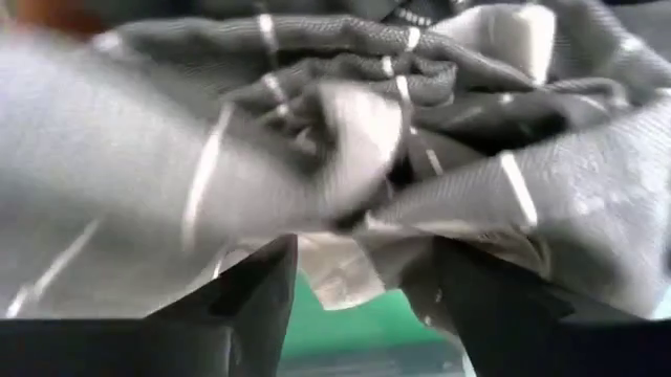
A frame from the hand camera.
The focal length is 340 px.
Q: is the spot at column 370, row 177 further away than 5cm from cam
A: Yep
Q: What depth does the camera see the spot at column 510, row 298 at? (Unit: centimetres) A rough figure will do. Reply in plain English.
A: It's roughly 7cm from the lens.
Q: For this image, determine the depth of the spot at column 572, row 192. (Unit: centimetres) A rough figure will do. Reply in plain English.
A: About 8cm.
Q: Which is closest to the camera between the spot at column 149, row 206 and the spot at column 41, row 352? Reply in plain English.
A: Looks like the spot at column 41, row 352.
Q: Estimate the camera's range to the spot at column 589, row 308. (Unit: centimetres) A rough figure will do. Reply in plain English.
A: I'd say 6cm.
